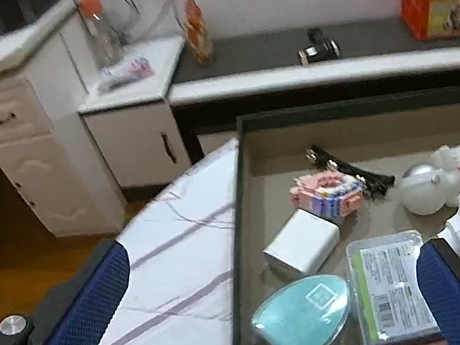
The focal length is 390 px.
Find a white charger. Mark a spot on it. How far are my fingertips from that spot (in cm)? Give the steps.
Where the fingertips would meet: at (267, 236), depth ≈ 13.1 cm
White charger: at (308, 239), depth ≈ 29.3 cm
Ahead = object depth - fingertip depth = 29.3 - 13.1 = 16.2 cm
Right of the fingertips ≈ 3.1 cm
Down from the fingertips ≈ 4.6 cm
Total distance = √(ahead² + right² + down²) = √(16.2² + 3.1² + 4.6²) = 17.1 cm
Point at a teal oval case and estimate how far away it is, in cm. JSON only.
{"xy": [301, 319], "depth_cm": 23.1}
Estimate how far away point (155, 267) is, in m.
0.320
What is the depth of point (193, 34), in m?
1.201
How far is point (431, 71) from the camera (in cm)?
107.2
